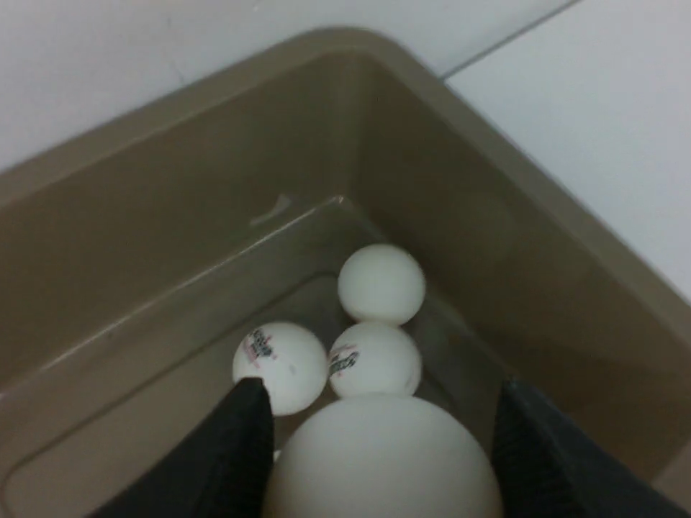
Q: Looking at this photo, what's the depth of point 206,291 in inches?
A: 12.7 in or so.
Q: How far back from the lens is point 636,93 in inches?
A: Looks like 16.7 in.
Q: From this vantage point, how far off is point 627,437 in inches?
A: Looks like 9.8 in.
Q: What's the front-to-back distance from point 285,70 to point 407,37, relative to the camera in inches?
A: The gap is 2.4 in.
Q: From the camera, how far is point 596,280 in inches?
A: Roughly 9.6 in.
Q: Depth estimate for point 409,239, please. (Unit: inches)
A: Depth: 13.2 in.
